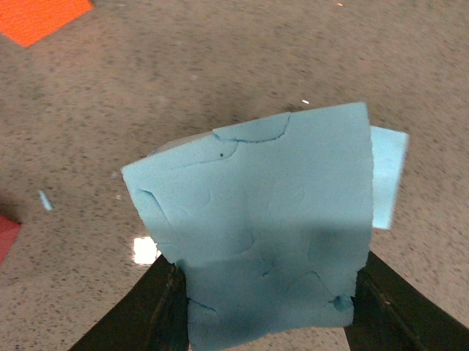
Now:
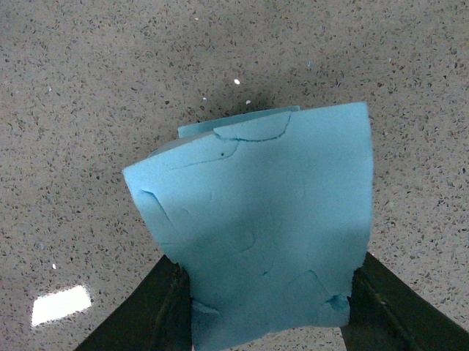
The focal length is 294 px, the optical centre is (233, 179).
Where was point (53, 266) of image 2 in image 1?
[121, 197]
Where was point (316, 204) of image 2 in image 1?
moved
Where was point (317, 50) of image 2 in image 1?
[401, 98]
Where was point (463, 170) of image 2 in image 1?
out of view
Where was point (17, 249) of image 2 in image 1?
[91, 171]
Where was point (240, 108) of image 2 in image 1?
hidden
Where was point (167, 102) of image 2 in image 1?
[274, 93]
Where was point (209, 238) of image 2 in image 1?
moved
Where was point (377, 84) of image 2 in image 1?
[435, 140]
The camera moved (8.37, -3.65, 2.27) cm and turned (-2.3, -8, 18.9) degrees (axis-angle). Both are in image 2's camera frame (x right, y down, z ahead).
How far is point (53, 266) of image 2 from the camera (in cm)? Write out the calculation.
In image 1: (121, 197)
Lens distortion: small
With the camera's turn undone = (121, 197) rotated by (2.3, 8, -18.9) degrees = (175, 212)
Shift in x = 175 − 53 = 122 px
Pixels from centre = 175 − 233 = -58 px
Depth = (focal length × move right − pixels from centre × move ahead) ÷ shift = (294 × 8.37 − (-58) × 2.27) ÷ 122 = (2460.78 − (-131.66)) ÷ 122 = 2592.44 ÷ 122 = 21.2 cm
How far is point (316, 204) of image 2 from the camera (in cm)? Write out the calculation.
In image 1: it moved, so can't triangulate
Depth ≈ 7.3 cm
